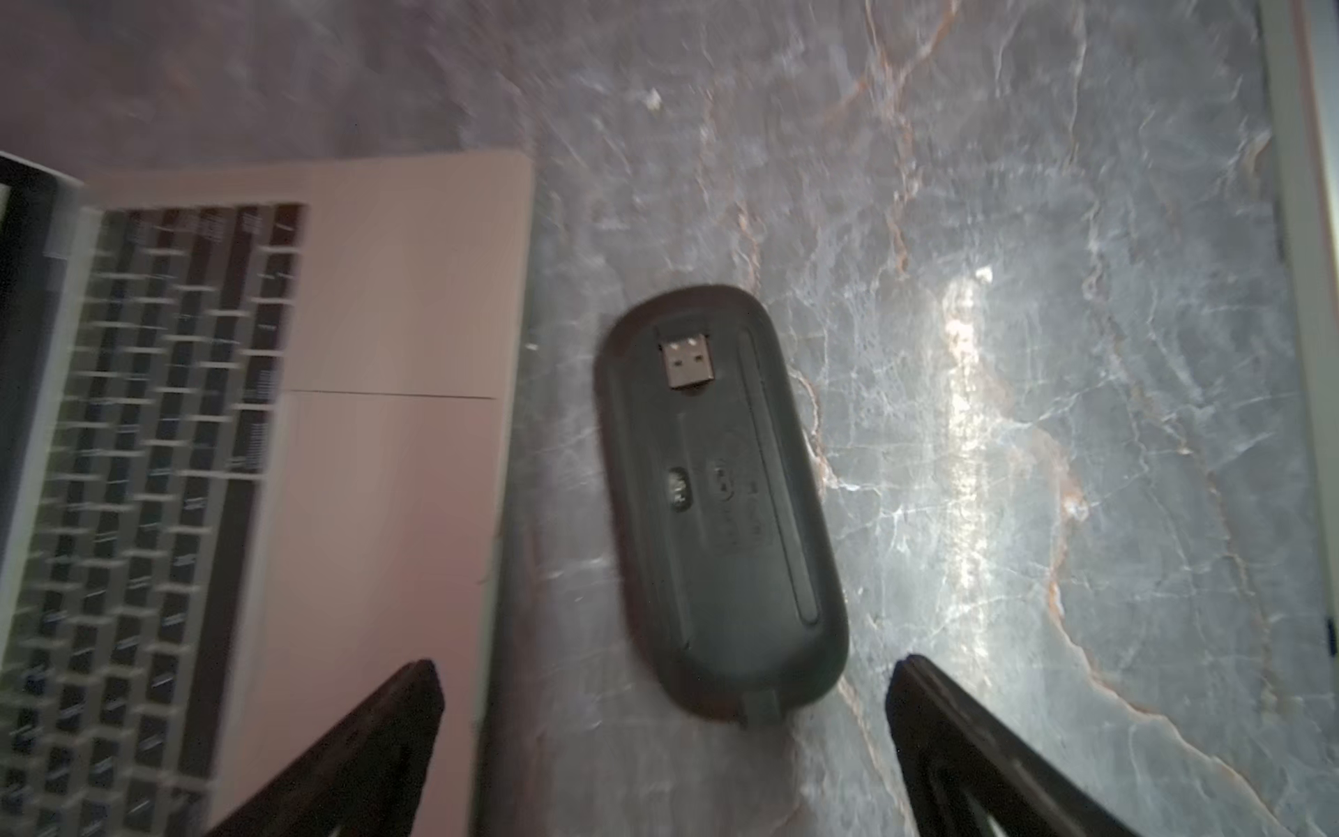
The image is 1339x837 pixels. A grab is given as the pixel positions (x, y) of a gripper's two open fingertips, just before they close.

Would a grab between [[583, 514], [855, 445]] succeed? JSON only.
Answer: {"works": true}

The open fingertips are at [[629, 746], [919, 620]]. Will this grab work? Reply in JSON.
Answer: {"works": false, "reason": "slips"}

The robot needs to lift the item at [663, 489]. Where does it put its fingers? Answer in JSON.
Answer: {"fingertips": [[595, 516], [843, 458]]}

